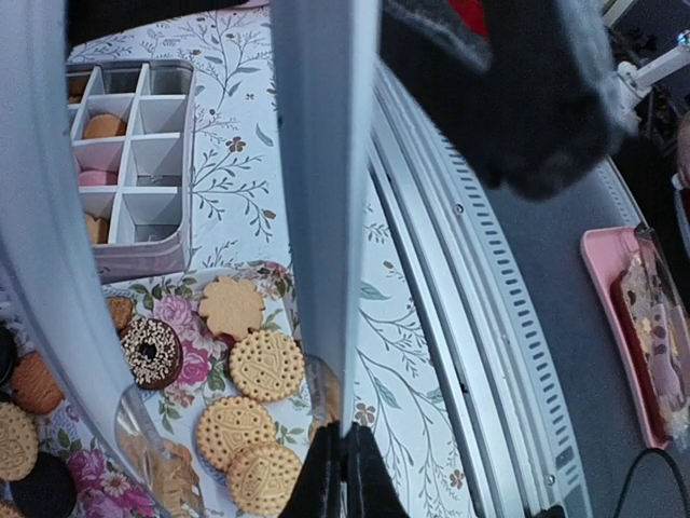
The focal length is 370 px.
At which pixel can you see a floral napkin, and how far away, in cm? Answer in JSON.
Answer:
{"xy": [191, 364], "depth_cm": 21.6}

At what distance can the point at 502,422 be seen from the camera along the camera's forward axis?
0.873 feet

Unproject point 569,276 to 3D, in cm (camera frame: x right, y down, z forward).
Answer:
(26.4, 2.6, 37.1)

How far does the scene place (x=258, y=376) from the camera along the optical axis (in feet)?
0.708

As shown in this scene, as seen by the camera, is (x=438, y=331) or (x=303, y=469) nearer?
(x=303, y=469)

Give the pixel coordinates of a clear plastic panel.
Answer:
(325,162)

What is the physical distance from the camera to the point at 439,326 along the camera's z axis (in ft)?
0.949

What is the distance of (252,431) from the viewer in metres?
0.199

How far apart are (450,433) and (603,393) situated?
0.701 feet

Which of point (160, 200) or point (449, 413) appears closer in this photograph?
point (160, 200)

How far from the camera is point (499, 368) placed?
28.8cm

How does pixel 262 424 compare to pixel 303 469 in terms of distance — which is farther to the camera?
pixel 262 424

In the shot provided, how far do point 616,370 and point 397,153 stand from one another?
35.9 cm

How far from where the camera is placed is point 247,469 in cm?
17.7

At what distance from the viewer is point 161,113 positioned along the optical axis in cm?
24.6

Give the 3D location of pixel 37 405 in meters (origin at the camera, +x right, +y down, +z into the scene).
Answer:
(-0.189, 0.094, 0.161)

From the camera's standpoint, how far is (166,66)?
0.858 ft

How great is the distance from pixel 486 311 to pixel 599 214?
323mm

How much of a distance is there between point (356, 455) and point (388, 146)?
33.3 cm
